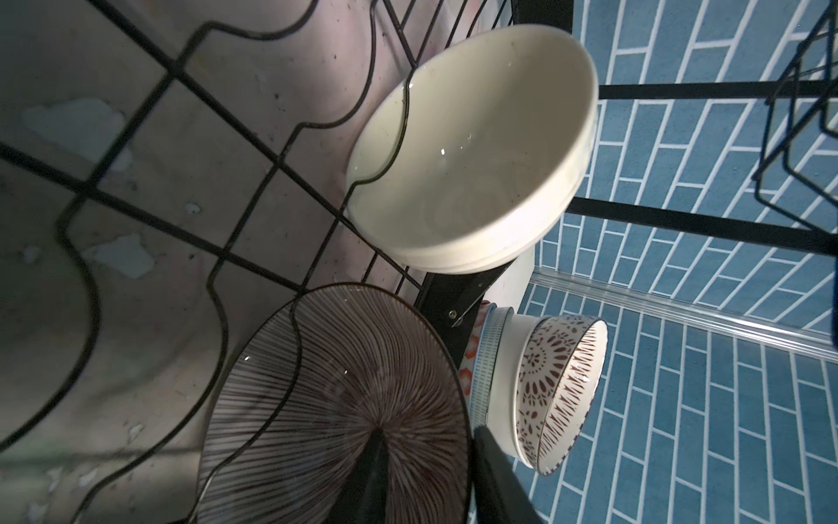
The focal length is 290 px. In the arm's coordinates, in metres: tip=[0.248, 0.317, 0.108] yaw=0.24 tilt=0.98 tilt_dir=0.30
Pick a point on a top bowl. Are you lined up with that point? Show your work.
Top bowl: pixel (475, 108)
Going straight down, the gripper lands at: (281, 352)
Offset right in the image ≈ 0.106 m
Offset up in the image ≈ 0.097 m
Image right, in the arm's axes = (cos(yaw), sin(yaw)) = (cos(0.24), sin(0.24)) = (0.971, 0.238)
Image up, in the arm's axes = (-sin(yaw), cos(yaw)) = (-0.238, 0.971)
Move = offset right × image right + offset up × image up = 0.106 × (0.971, 0.238) + 0.097 × (-0.238, 0.971) = (0.080, 0.119) m
New position = tip + move = (0.248, 0.317) + (0.080, 0.119) = (0.328, 0.436) m
Length of the move = √(0.080² + 0.119²) = 0.143 m
Lined up (within 0.02 m)? 0.143 ≥ 0.02, so no
